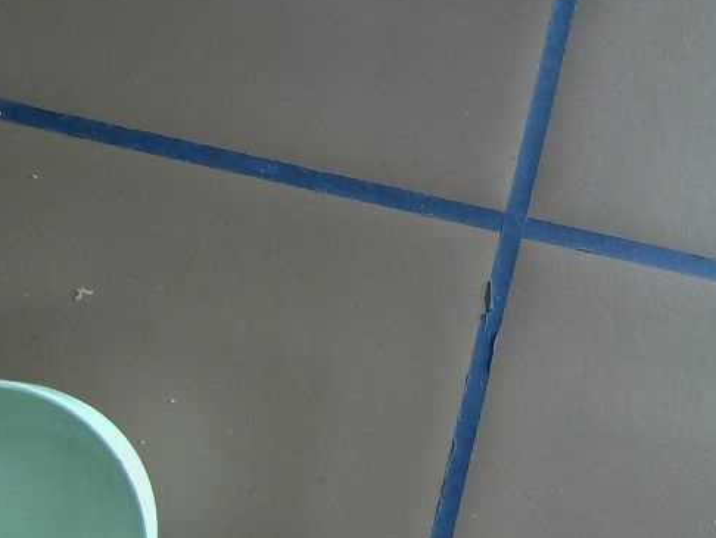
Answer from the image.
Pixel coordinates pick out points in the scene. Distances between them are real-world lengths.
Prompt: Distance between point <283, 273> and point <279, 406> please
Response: 6.3 cm.

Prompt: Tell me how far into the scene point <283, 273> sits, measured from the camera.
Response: 32.3 cm.

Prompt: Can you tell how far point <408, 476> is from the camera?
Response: 32.1 cm.

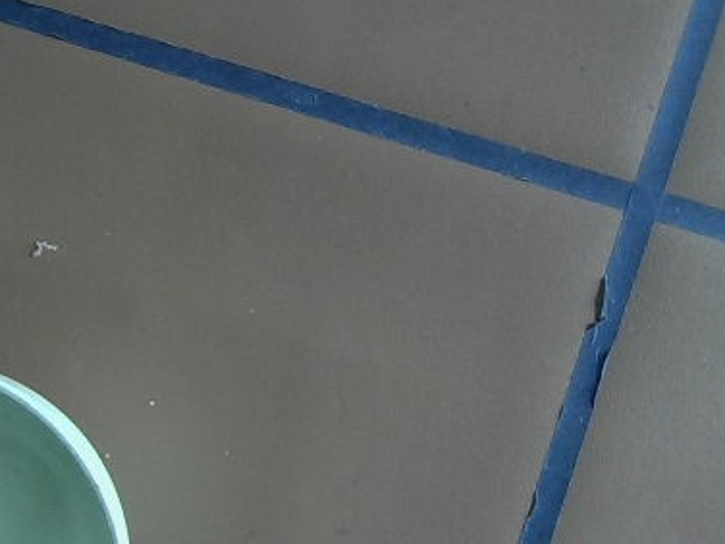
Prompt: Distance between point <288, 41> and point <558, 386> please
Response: 14.9 cm.

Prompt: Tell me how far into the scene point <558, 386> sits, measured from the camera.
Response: 31.1 cm.

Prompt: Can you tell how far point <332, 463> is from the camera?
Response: 31.0 cm.

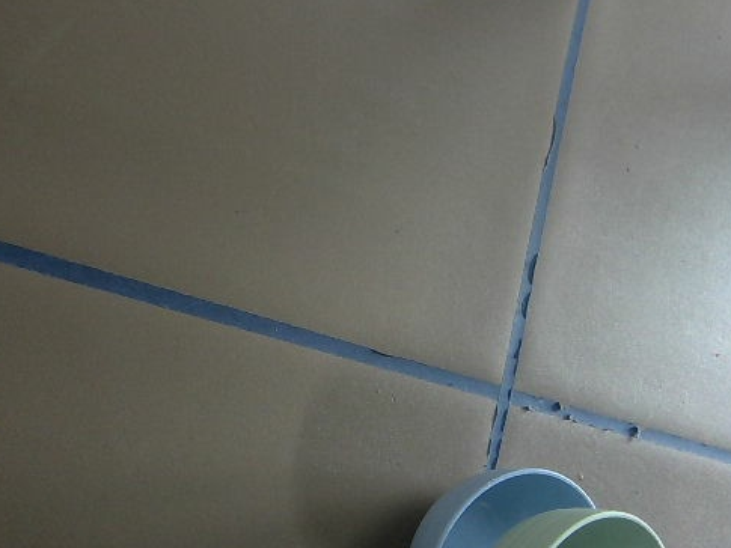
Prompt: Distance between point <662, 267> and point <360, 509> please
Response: 29.8 cm.

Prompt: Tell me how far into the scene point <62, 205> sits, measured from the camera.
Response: 34.2 cm.

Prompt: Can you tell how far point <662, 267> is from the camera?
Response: 54.3 cm.

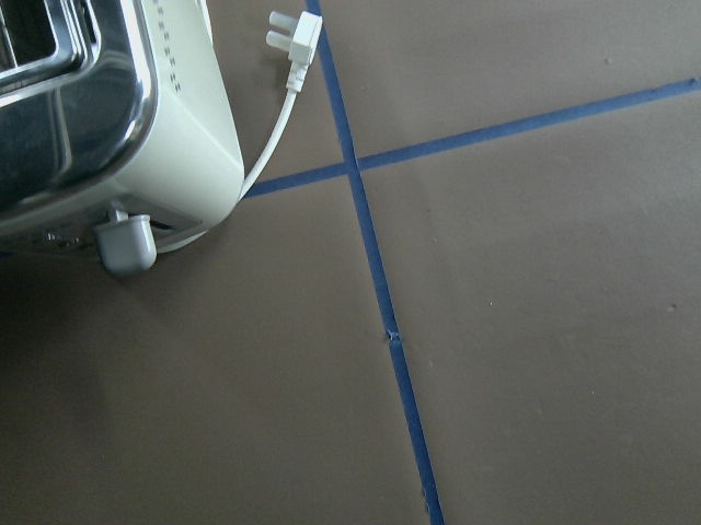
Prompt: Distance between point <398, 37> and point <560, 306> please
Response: 23.8 cm.

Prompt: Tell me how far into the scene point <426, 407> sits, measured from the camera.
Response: 37.9 cm.

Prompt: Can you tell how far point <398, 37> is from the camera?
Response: 39.0 cm.

